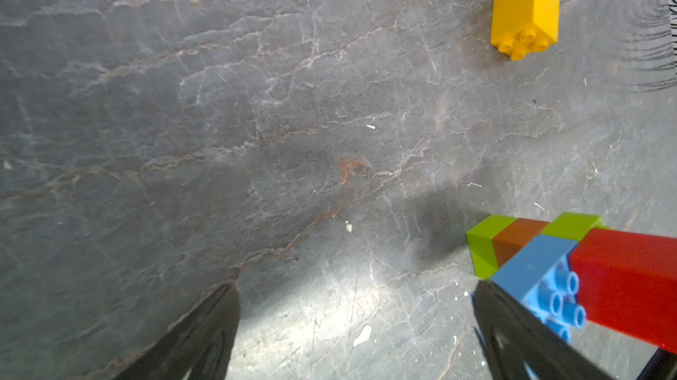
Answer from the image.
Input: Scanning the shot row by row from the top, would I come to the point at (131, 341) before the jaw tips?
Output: no
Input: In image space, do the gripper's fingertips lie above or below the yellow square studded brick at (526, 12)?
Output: below
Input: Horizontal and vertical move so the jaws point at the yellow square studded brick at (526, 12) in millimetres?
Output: 119 to the right, then 89 up
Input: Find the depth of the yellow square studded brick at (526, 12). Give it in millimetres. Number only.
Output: 178
